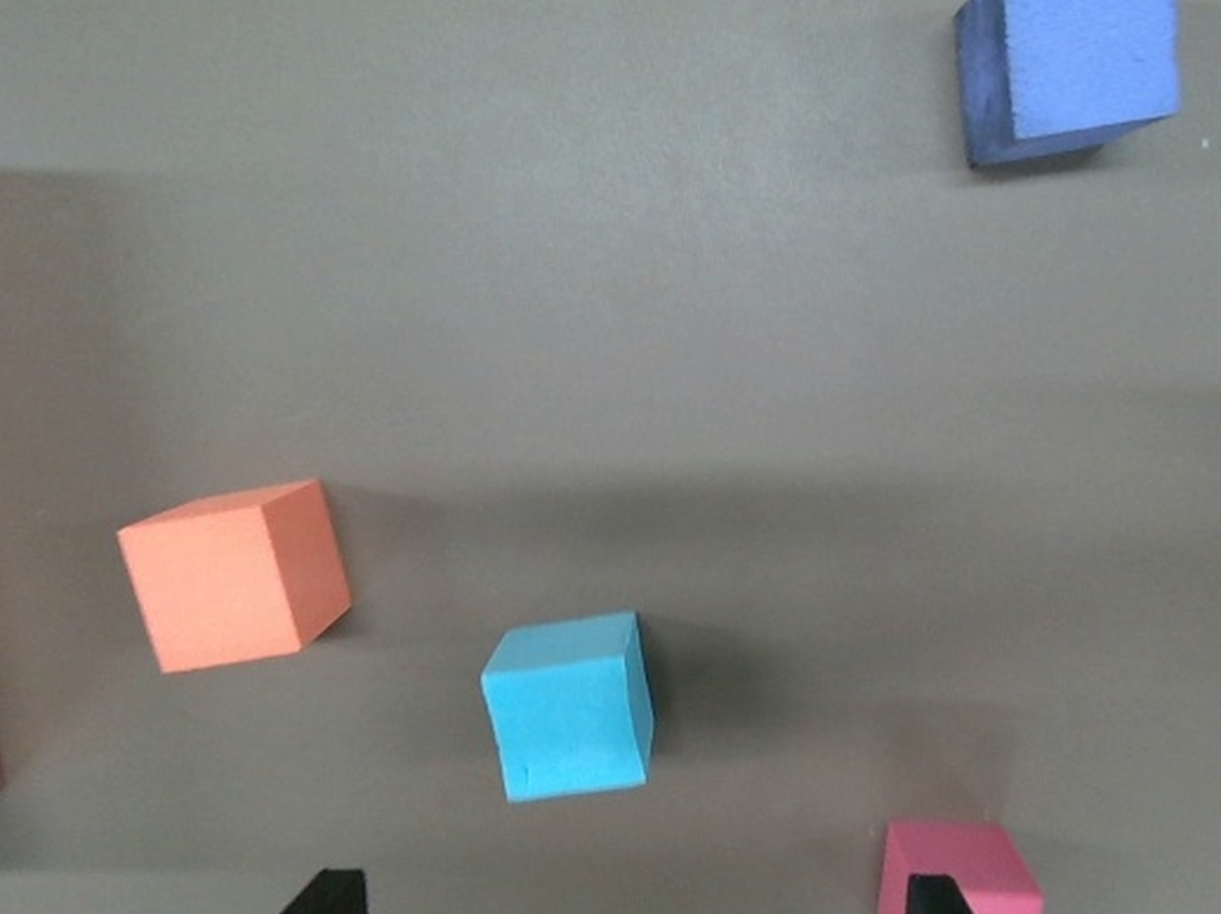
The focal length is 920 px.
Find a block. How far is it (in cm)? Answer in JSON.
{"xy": [236, 573], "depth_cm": 36.3}
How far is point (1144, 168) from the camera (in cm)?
38.1
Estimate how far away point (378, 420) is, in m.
0.409
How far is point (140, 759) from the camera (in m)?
0.453
